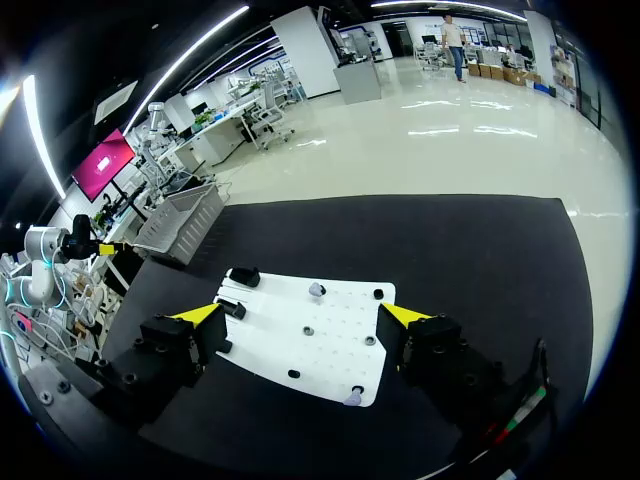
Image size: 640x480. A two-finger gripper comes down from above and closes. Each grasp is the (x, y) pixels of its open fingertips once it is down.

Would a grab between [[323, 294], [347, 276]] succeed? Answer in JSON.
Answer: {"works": false, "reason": "finger_hits_object"}

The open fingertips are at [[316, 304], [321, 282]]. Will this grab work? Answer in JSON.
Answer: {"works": true}

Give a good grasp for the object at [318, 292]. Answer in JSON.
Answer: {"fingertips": [[307, 302], [330, 283]]}

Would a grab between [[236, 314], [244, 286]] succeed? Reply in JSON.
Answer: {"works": false, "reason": "finger_hits_object"}

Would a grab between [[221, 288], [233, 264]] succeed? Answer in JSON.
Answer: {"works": false, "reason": "misses"}

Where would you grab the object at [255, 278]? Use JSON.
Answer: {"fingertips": [[244, 296], [252, 264]]}

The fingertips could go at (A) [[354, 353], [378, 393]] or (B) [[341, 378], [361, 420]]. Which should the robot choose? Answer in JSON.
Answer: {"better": "B", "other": "misses"}

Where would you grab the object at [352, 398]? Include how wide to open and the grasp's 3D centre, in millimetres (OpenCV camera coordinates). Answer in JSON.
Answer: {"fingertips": [[330, 409], [376, 388]], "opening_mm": 56, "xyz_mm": [50, 181, 173]}

